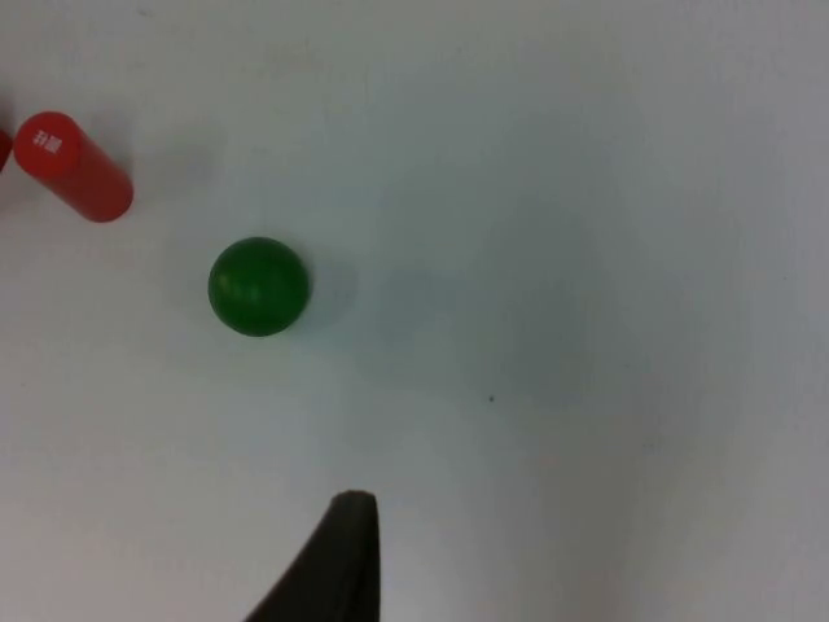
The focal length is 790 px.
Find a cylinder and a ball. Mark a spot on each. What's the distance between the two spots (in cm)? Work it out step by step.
Cylinder: pixel (75, 167), depth ≈ 33.3 cm
Ball: pixel (259, 285), depth ≈ 33.9 cm
Gap in the image plane ≈ 9.0 cm
Depth gap = 33.9 − 33.3 = 0.6 cm
Total distance = √(gap in the image plane² + depth gap²) = √(9.0² + 0.6²) = 9.0 cm
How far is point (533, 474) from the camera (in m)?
0.355
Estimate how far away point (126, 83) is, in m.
0.403
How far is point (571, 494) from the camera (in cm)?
35.2
